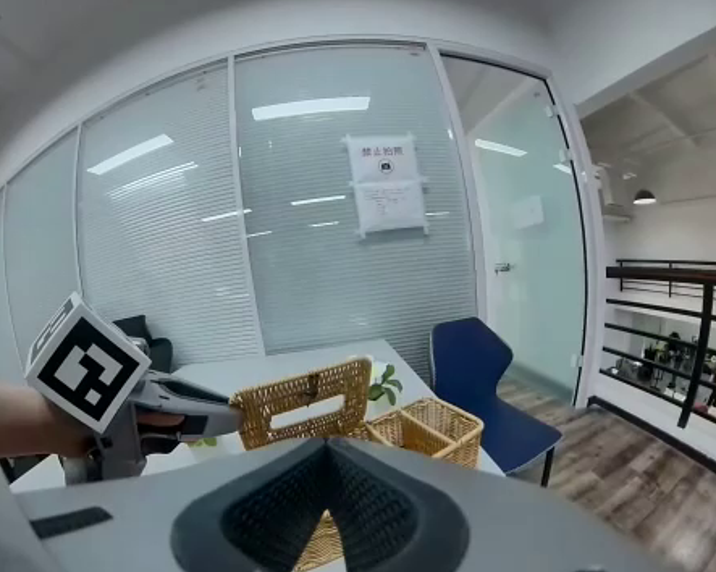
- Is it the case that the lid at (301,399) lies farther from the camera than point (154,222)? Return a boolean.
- false
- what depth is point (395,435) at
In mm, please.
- That's 357 mm.
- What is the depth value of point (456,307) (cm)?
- About 121.0 cm from the camera.
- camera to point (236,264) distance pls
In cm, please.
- About 105.0 cm from the camera.
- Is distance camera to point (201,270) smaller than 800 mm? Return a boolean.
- false
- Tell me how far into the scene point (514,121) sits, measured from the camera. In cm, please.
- Close to 171.4 cm.
